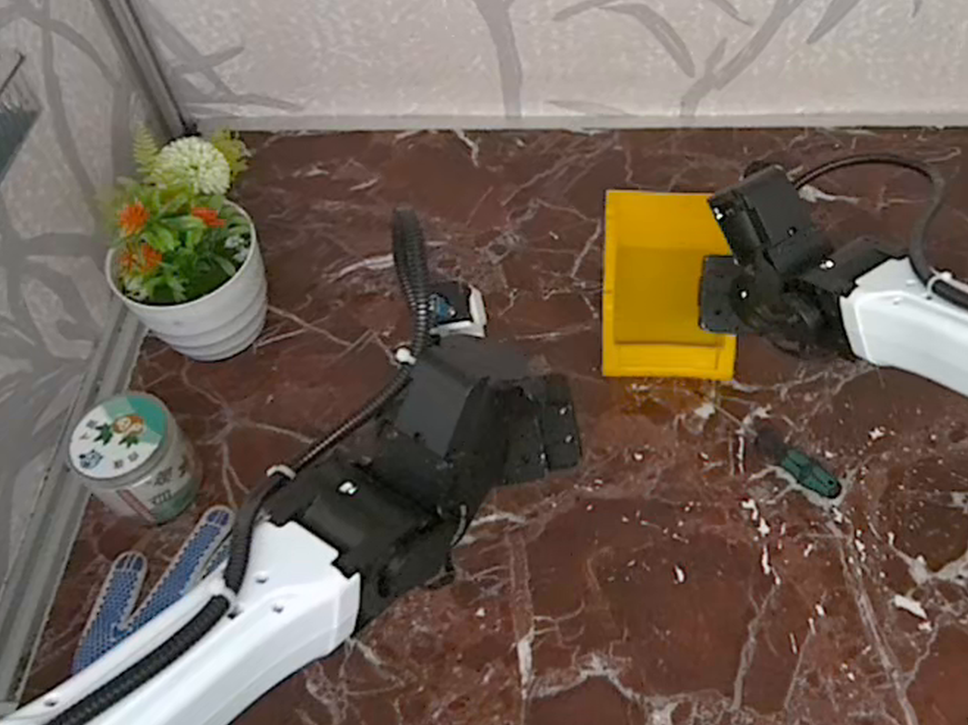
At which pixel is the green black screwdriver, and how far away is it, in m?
(814, 469), 0.943 m
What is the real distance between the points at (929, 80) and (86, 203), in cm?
91.3
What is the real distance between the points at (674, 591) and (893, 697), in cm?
18.9
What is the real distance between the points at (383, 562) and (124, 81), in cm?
80.2
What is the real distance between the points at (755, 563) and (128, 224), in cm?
59.5
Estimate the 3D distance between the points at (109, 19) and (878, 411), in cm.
86.3
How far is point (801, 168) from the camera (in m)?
1.199
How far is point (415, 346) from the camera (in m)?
1.050
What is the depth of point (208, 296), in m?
0.950
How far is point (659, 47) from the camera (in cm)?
120.3
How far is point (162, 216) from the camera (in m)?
0.924
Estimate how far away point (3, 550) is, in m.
0.957
